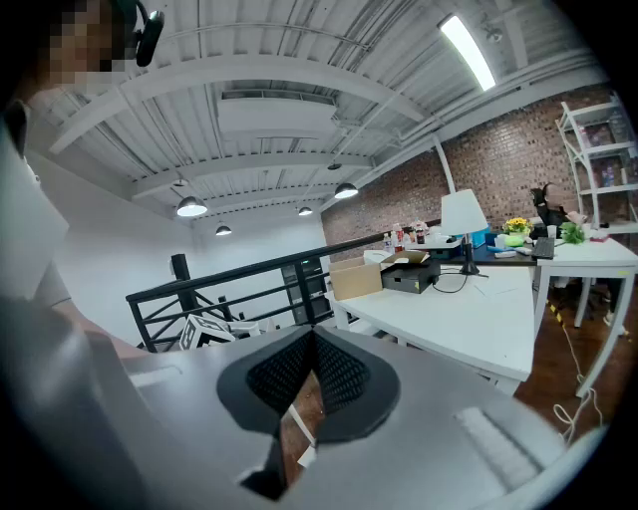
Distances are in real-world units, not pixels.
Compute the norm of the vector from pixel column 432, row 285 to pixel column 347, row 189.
Approximately 2.80 m.
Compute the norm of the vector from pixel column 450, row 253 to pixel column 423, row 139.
Approximately 2.84 m.
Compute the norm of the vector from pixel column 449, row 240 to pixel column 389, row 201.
Approximately 3.18 m.
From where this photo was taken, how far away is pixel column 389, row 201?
I'd say 3.58 m.
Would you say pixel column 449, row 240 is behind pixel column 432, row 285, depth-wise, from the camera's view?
Yep.
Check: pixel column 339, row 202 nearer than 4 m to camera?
Nope.
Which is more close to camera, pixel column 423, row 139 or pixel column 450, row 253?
Pixel column 450, row 253 sits closer.
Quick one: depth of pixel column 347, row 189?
Roughly 2.96 m from the viewpoint.
